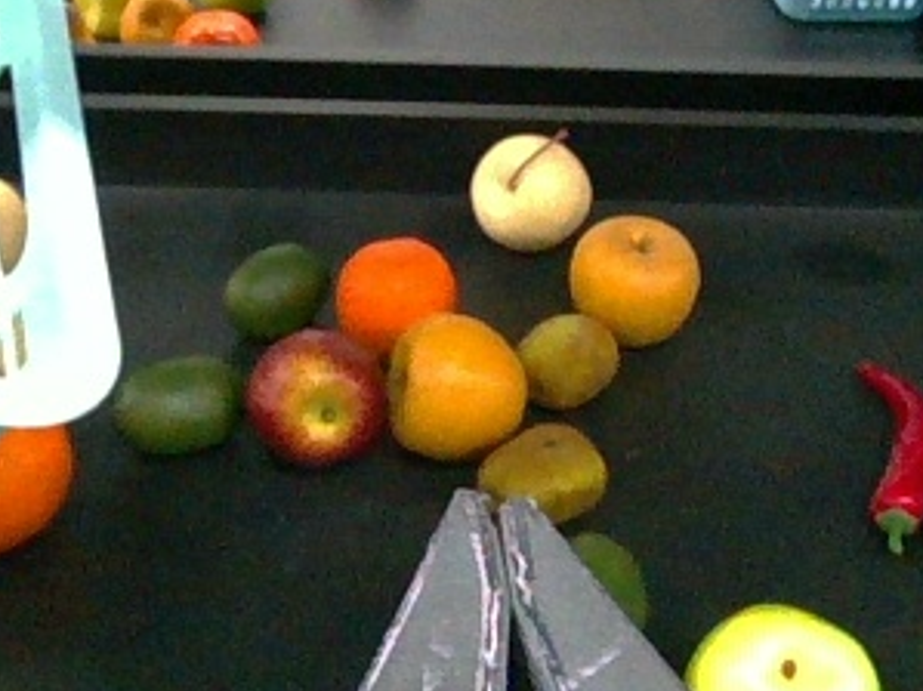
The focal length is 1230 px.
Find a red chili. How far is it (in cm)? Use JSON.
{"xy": [899, 504], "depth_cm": 67.5}
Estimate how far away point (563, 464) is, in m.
0.672
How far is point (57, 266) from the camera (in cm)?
41.2
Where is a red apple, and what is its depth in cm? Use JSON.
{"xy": [316, 402], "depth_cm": 68.7}
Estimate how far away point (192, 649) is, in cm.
60.8
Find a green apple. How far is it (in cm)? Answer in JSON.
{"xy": [785, 680], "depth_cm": 53.3}
